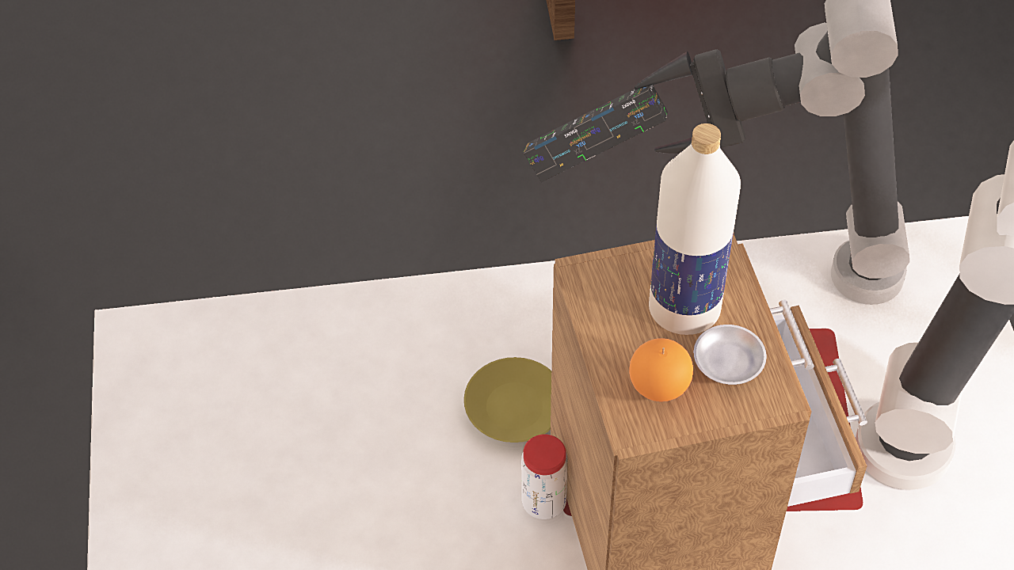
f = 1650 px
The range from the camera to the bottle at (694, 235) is 1.83 m.
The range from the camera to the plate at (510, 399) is 2.43 m.
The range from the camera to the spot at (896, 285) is 2.51 m.
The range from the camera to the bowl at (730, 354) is 1.96 m.
